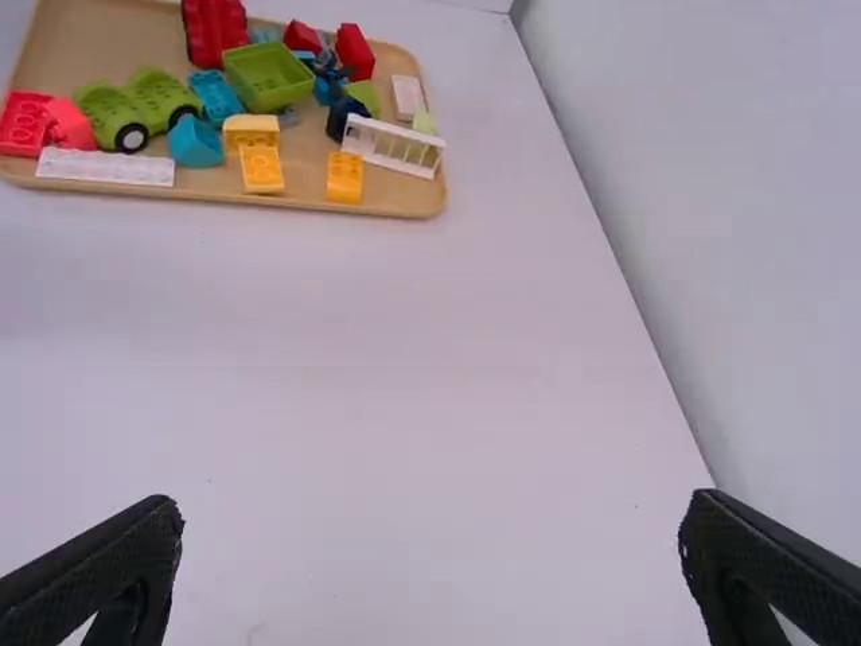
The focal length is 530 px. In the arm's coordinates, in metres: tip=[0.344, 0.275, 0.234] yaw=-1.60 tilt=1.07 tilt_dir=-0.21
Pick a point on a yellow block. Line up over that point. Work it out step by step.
Yellow block: at (345, 181)
Spot straight below the gripper: (301, 629)
Gap right in the picture ≈ -0.009 m (measured in the arm's xy plane; from this camera angle, the point appears right of the landing spot)
Gap up in the picture ≈ 0.353 m
Picture right, in the arm's axes = (cos(yaw), sin(yaw)) = (cos(-1.60), sin(-1.60)) = (-0.029, -1.000)
Picture up, in the arm's axes = (-sin(yaw), cos(yaw)) = (1.000, -0.029)
Move = gap right · picture right + gap up · picture up = -0.009 · (-0.029, -1.000) + 0.353 · (1.000, -0.029) = (0.353, -0.001) m
Goal = tip + move = (0.344, 0.275) + (0.353, -0.001) = (0.697, 0.274) m
Distance to move = √(0.353² + (-0.001)²) = 0.353 m
Lined up before moving (within 0.02 m)? 0.353 ≥ 0.02, so no
